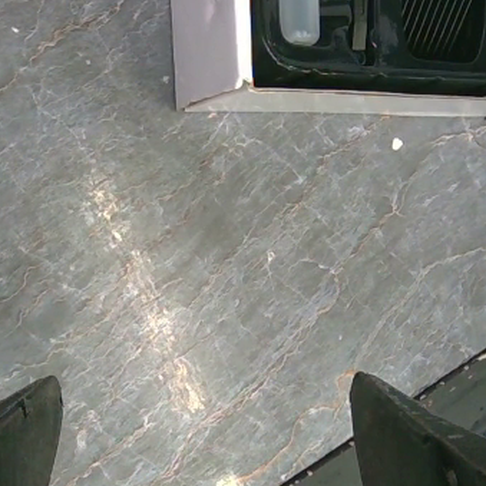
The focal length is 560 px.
> Q: lateral offset of the white box located at (211, 3) from the end effector's fingertips. I need it in centimeters. Return JSON. Count right as positive.
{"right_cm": 0.2}
> Depth reading at the white box located at (211, 3) (centimeters)? Return JSON.
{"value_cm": 19.6}
